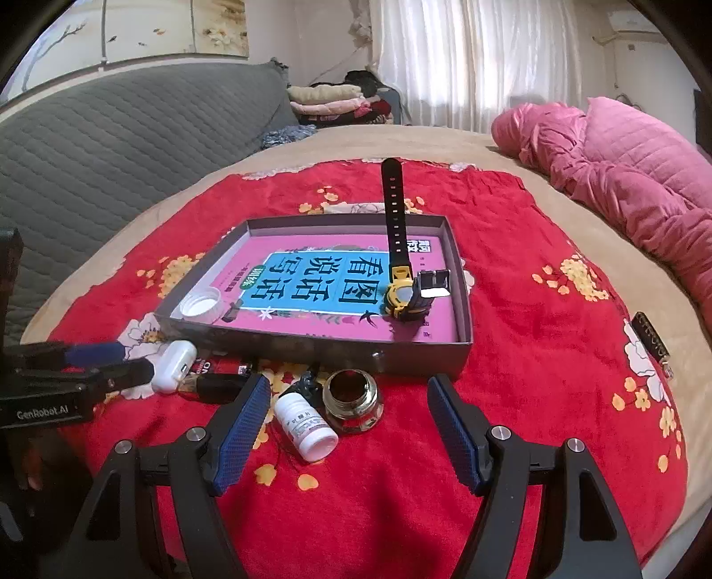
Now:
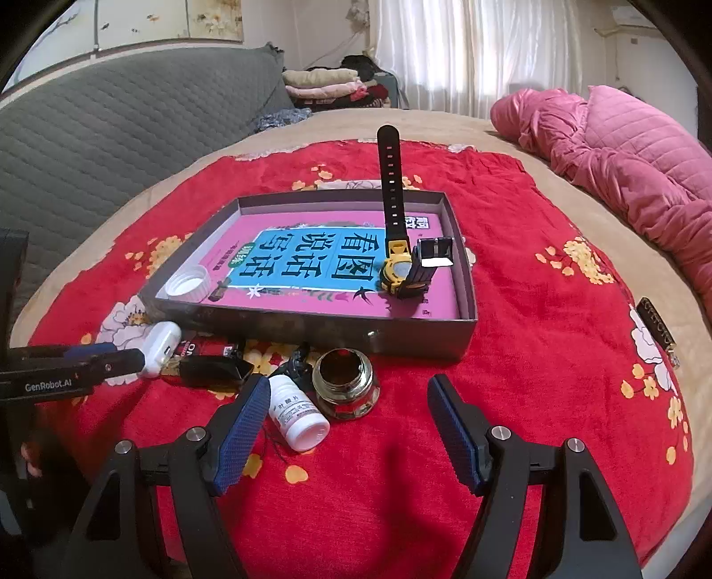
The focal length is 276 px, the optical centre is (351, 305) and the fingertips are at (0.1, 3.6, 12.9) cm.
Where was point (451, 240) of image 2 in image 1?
[447, 271]
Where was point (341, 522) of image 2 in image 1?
[349, 525]
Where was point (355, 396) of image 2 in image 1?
[361, 412]
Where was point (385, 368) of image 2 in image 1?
[389, 387]
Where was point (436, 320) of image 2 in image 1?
[435, 344]
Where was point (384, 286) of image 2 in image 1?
[387, 310]
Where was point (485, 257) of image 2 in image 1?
[483, 279]
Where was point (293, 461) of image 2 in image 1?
[305, 470]
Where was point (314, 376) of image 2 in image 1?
[324, 394]
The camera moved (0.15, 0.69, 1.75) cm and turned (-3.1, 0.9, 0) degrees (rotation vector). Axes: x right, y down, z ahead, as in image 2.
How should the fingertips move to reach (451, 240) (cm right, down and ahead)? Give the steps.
In image 1: (447, 271)
Lens distortion: too large to triangulate
Depth ≈ 14.0 cm
Right of the camera ≈ 5.4 cm
Down from the camera ≈ -3.5 cm
From the fingertips = (right, down, depth) - fingertips = (5.4, -3.5, 14.0) - (0.1, 3.6, 12.9) = (5.3, -7.1, 1.1) cm
Would closing now pinch that exact spot? no
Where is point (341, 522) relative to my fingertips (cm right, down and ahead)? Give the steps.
In image 1: (349, 525)
Lens distortion: too large to triangulate
Depth ≈ 11.1 cm
Right of the camera ≈ -0.5 cm
Down from the camera ≈ 11.4 cm
From the fingertips = (right, down, depth) - fingertips = (-0.5, 11.4, 11.1) - (0.1, 3.6, 12.9) = (-0.6, 7.8, -1.8) cm
Would closing now pinch that exact spot? no
